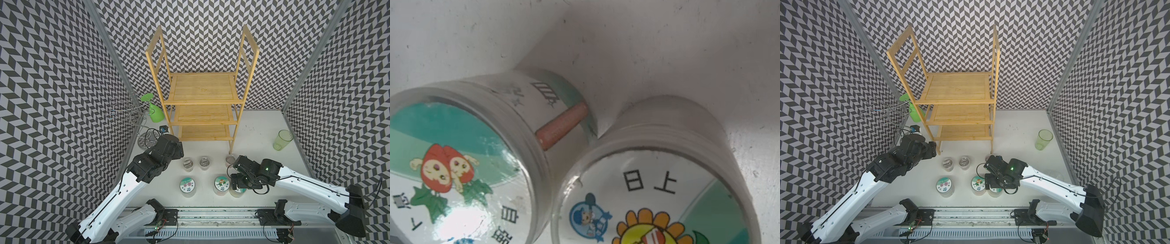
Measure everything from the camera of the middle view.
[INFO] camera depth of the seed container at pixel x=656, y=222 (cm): 9.4
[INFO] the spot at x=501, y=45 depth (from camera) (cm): 20.2
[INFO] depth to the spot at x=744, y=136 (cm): 16.7
